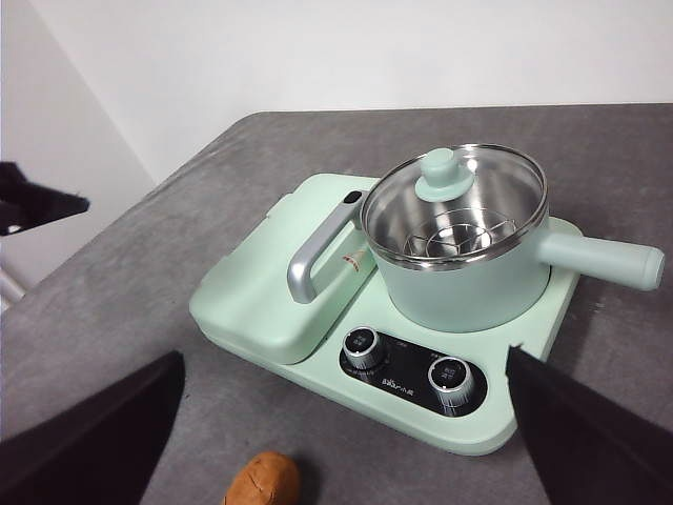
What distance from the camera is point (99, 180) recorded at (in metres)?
1.454

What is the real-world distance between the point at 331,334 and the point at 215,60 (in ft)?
2.722

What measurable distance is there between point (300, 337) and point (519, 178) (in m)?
0.240

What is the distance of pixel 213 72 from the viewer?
1084 mm

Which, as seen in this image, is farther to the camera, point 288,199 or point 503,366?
point 288,199

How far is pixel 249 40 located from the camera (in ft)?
3.163

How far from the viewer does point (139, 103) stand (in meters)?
1.331

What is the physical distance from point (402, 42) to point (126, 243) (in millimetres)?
586

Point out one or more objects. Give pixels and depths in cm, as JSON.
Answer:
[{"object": "table", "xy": [127, 305], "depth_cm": 69.7}, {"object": "small steamer", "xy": [473, 267], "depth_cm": 35.9}, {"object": "lid", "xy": [454, 204], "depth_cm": 39.7}, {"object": "potato", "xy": [262, 480], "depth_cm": 37.8}]

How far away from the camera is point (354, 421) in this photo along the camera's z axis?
0.442 meters

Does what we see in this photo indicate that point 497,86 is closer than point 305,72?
Yes

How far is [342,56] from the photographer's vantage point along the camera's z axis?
87.5 centimetres

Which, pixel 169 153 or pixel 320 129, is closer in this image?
pixel 320 129

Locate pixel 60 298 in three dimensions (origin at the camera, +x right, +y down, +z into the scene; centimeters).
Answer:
(-46.1, 7.7, 77.2)

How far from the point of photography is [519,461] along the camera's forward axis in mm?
372

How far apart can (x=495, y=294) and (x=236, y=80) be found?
883mm

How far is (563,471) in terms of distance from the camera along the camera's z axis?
0.096m

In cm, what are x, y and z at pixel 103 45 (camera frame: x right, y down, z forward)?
(-62.0, -52.8, 122.5)
